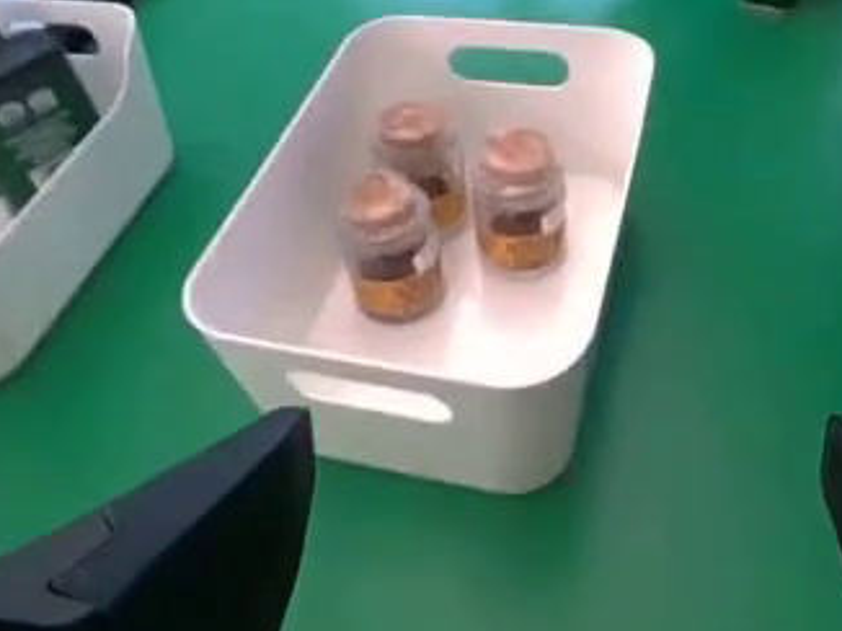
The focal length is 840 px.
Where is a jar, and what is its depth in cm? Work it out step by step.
Location: (388, 231)
Edges: (370, 173), (411, 320)
Apparent span = sqrt((411 - 370)^2 + (320 - 173)^2) = 153 px
Actual span: about 6.6 cm
Distance from the camera = focal length * actual span / apparent span = 840 * 6.6 / 153 = 36.2 cm
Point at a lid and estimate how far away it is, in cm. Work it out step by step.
Location: (409, 120)
Edges: (380, 124), (445, 124)
Apparent span = 445 - 380 = 65 px
Actual span: about 2.8 cm
Distance from the camera = focal length * actual span / apparent span = 840 * 2.8 / 65 = 36.2 cm
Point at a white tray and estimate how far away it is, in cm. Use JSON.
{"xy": [440, 396], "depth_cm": 26.2}
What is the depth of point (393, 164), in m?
0.368
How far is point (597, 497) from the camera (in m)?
0.311
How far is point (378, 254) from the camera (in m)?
0.339
